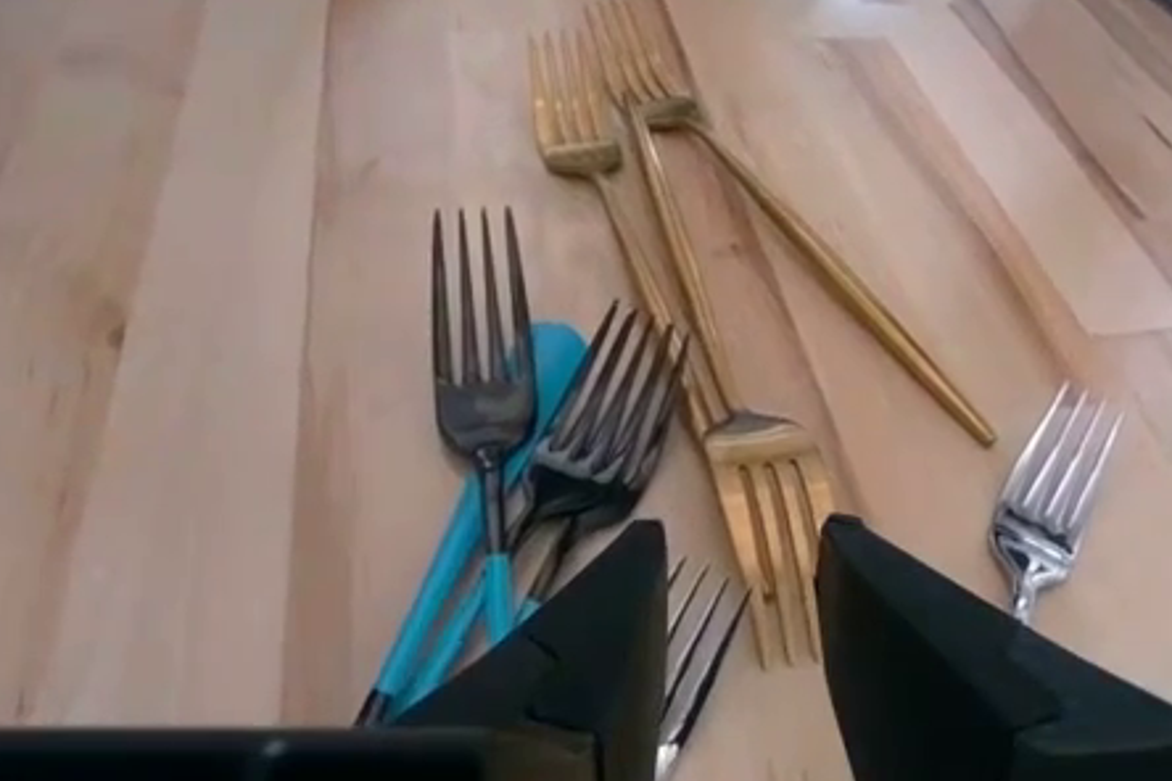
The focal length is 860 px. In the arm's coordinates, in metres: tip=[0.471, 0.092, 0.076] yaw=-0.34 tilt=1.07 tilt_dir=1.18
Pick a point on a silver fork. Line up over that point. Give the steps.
Silver fork: at (1043, 505)
Going straight down, the gripper lands at: (689, 763)
Offset right in the picture ≈ 0.093 m
Offset up in the picture ≈ 0.067 m
Picture right, in the arm's axes = (cos(yaw), sin(yaw)) = (cos(-0.34), sin(-0.34)) = (0.943, -0.333)
Picture up, in the arm's axes = (-sin(yaw), cos(yaw)) = (0.333, 0.943)
Move = offset right * picture right + offset up * picture up = 0.093 * (0.943, -0.333) + 0.067 * (0.333, 0.943) = (0.110, 0.032) m
Target = tip + move = (0.471, 0.092) + (0.110, 0.032) = (0.581, 0.124) m
Distance to move = sqrt(0.110^2 + 0.032^2) = 0.115 m
Lined up before moving (within 0.02 m)? 0.115 >= 0.02, so no
